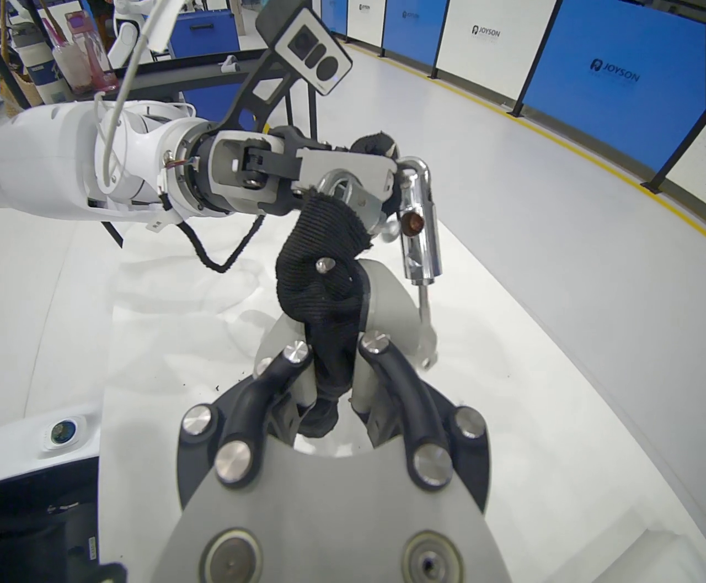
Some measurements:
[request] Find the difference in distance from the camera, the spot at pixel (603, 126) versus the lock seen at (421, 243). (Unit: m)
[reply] 2.062 meters
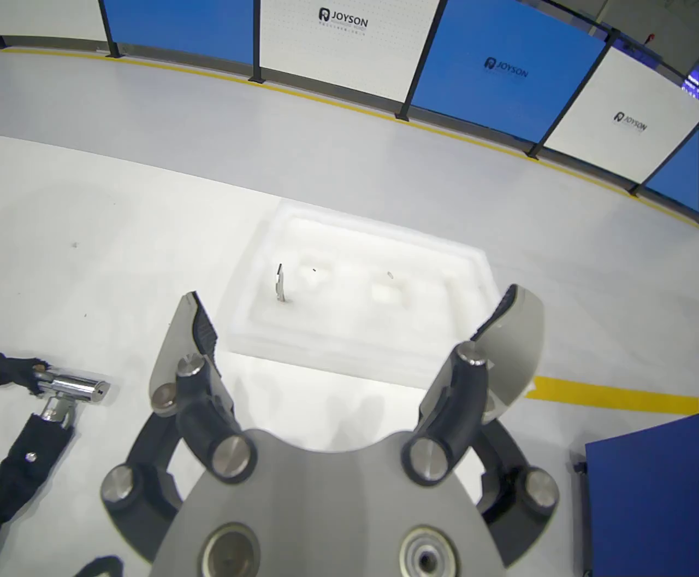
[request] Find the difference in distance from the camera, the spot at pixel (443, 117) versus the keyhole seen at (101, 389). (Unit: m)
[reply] 2.330 meters
